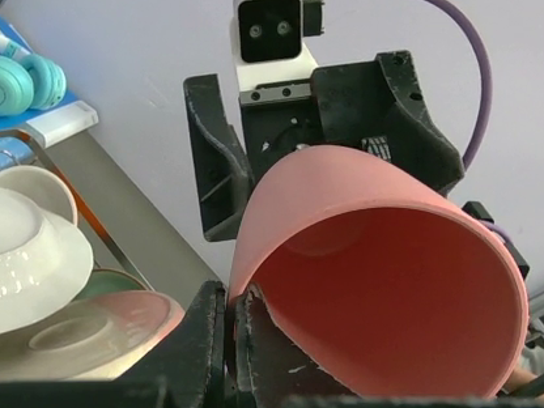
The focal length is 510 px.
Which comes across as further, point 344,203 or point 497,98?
point 497,98

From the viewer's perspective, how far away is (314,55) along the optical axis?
84.1cm

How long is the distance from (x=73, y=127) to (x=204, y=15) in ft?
0.946

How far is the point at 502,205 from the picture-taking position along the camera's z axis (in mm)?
876

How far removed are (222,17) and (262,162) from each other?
1.968 feet

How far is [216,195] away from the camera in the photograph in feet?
0.936

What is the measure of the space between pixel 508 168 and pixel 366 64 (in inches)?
23.99

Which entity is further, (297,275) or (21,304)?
(21,304)

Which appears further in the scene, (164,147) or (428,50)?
(164,147)

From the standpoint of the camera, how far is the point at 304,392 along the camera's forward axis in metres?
0.033

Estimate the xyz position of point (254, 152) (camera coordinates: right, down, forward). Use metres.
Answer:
(-0.012, -0.033, 0.331)

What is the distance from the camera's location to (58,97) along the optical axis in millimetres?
780

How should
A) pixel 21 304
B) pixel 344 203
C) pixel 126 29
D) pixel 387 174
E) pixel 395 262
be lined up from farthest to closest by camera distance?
pixel 126 29 > pixel 21 304 > pixel 395 262 > pixel 387 174 > pixel 344 203

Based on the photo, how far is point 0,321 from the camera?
1.248 ft

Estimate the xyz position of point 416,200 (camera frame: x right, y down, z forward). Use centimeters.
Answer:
(3.4, -0.1, 12.4)

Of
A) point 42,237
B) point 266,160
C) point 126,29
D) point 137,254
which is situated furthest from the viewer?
point 126,29

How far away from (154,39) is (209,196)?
26.35 inches

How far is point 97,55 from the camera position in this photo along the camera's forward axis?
2.953 ft

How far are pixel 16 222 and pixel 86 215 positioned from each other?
144 mm

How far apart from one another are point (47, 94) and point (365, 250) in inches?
27.09

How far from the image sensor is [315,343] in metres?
0.183

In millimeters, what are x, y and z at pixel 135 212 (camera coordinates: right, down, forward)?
(-236, 15, 866)

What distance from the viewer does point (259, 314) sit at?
4.45 inches
